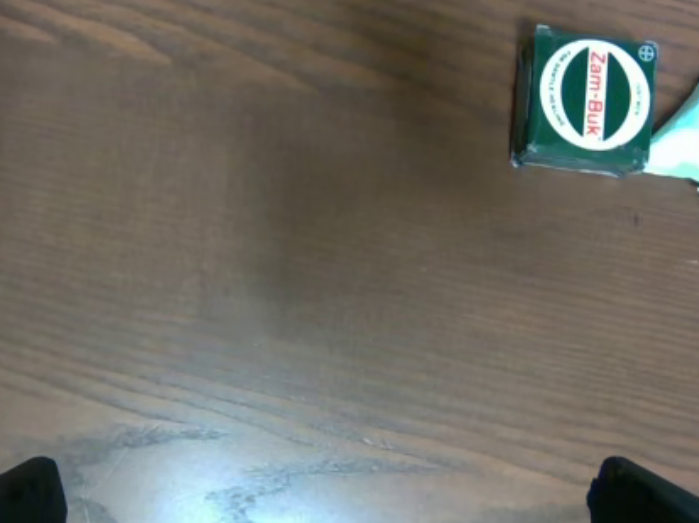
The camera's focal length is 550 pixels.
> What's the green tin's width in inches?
2.5 inches
